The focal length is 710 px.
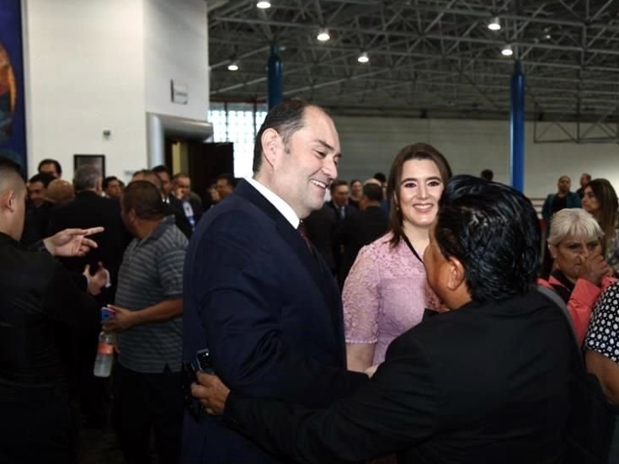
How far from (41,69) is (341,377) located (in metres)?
8.25

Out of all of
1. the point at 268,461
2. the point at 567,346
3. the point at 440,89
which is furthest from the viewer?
the point at 440,89

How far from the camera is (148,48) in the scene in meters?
9.53

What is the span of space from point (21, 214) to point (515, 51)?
1923 centimetres

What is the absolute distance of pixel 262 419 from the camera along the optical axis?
1620 millimetres

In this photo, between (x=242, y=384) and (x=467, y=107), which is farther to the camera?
(x=467, y=107)

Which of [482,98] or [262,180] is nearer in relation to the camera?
[262,180]

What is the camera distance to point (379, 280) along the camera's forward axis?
9.01ft

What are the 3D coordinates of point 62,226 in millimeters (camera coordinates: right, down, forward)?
(-1870, -39, 5388)

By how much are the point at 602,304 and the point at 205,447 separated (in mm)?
1443

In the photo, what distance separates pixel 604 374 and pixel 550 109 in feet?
109

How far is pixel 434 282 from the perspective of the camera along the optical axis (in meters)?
1.61

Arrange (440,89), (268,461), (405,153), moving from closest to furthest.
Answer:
(268,461)
(405,153)
(440,89)

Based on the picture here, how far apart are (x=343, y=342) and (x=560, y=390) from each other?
2.29 feet

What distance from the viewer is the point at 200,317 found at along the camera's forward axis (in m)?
1.88

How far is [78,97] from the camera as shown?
9.09 metres

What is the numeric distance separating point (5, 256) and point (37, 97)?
22.9ft

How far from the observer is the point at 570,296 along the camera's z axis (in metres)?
2.99

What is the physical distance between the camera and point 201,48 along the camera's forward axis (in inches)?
451

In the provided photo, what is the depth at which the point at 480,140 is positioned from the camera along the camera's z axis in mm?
32310

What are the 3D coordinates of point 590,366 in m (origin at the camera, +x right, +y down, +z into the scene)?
(0.97, 0.47, 2.42)

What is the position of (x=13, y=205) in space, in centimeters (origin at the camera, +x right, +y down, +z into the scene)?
(-110, -10, 265)

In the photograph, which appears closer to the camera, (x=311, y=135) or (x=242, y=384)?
(x=242, y=384)
